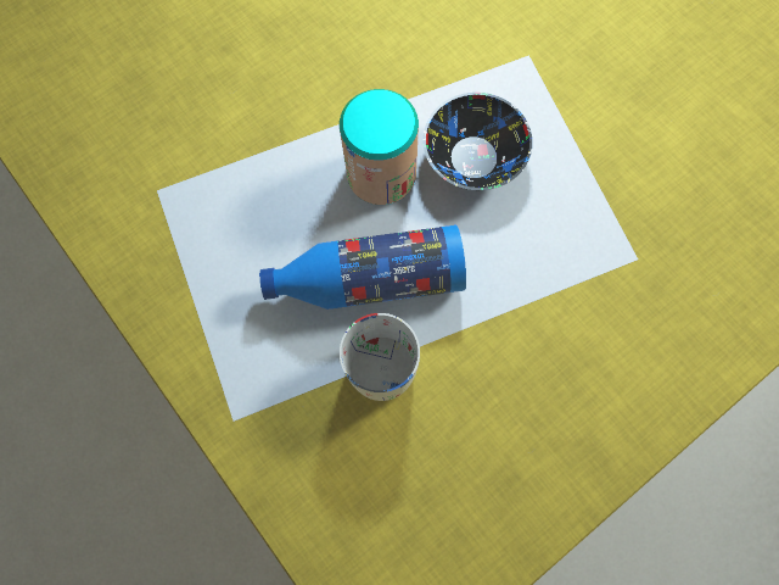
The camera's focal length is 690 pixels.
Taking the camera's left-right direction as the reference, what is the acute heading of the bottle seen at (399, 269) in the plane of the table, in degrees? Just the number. 8
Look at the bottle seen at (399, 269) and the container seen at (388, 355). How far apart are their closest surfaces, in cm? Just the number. 2.5
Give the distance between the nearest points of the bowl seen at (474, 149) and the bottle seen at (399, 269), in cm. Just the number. 4.0
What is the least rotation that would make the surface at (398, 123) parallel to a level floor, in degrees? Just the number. 0
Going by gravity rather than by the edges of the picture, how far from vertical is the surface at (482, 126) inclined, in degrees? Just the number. 43
